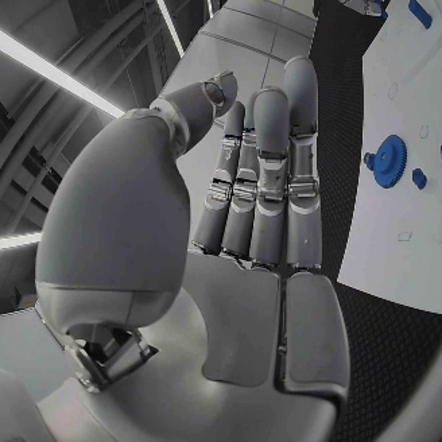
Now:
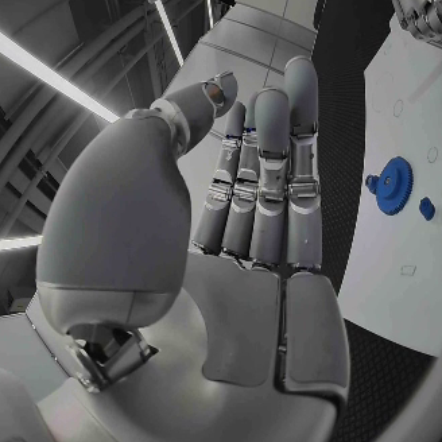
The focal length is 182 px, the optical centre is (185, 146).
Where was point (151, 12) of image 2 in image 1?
[150, 4]
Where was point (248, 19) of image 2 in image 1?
[248, 8]
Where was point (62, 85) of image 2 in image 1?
[64, 80]
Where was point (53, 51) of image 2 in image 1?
[53, 47]
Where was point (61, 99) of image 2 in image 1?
[63, 94]
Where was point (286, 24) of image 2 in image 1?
[286, 12]
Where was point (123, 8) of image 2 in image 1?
[122, 1]
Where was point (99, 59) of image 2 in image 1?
[99, 53]
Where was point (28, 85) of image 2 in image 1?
[30, 82]
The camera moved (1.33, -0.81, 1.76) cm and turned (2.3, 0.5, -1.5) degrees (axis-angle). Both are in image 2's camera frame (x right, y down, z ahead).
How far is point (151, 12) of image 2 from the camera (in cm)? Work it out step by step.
Same point in image 1: (150, 4)
Lens distortion: too large to triangulate
Estimated depth ~ 216.9 cm
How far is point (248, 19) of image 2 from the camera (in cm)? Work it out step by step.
Same point in image 1: (248, 8)
Lens distortion: too large to triangulate
Estimated depth ~ 196.2 cm
